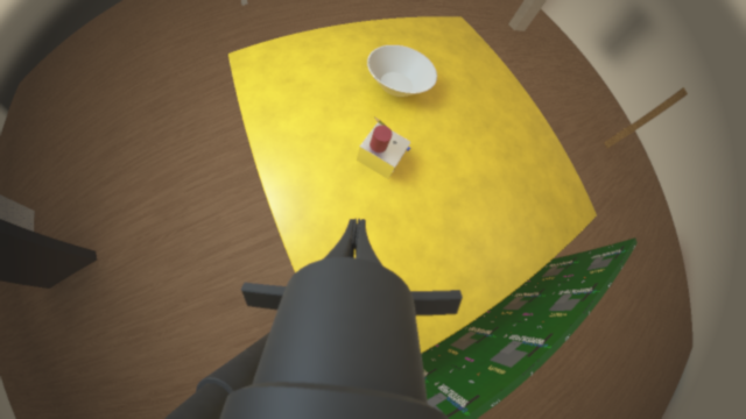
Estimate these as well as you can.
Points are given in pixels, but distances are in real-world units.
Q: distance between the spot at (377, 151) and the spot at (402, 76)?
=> 0.297 m
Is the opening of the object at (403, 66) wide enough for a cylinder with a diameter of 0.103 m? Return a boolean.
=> true
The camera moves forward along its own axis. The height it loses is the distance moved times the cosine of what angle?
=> 19 deg
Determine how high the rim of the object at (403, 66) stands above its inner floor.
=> 0.062 m
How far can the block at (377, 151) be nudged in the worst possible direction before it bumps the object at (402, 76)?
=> 0.100 m
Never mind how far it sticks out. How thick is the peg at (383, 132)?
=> 0.035 m
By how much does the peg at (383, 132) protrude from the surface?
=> 0.044 m
